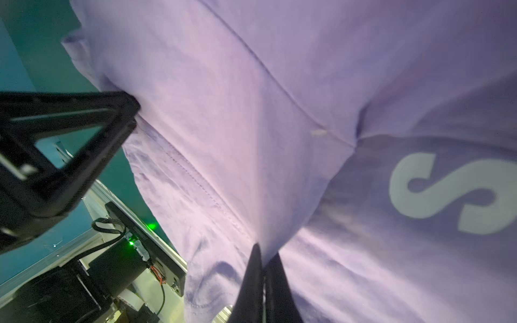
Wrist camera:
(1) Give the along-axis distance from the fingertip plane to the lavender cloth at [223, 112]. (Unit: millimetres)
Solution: About 23mm.
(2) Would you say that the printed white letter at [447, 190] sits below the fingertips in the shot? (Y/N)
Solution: N.
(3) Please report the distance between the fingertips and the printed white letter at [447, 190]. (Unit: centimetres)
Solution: It measures 8.2cm.
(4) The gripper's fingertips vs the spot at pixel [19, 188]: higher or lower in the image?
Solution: In the image, the gripper's fingertips appear lower than the spot at pixel [19, 188].
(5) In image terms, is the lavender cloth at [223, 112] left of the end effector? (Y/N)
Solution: Y
